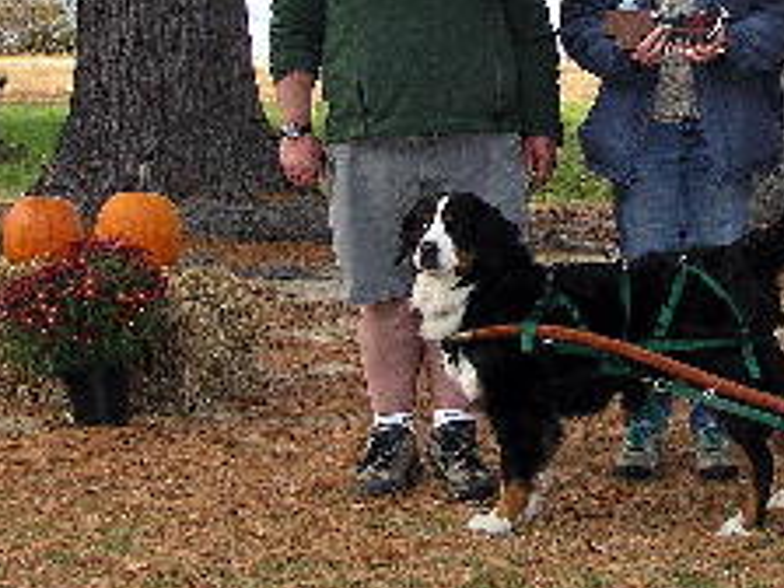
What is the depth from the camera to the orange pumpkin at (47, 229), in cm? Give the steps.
Edge pixels: (1, 230), (84, 230)
Real size across the view ≈ 34.3 cm
Size in the image = 84 − 1 = 83 px
Focal length ≈ 2460 px
Distance from the camera = focal length × real size / size in the image = 2460 × 34.3 / 83 = 1016.6 cm
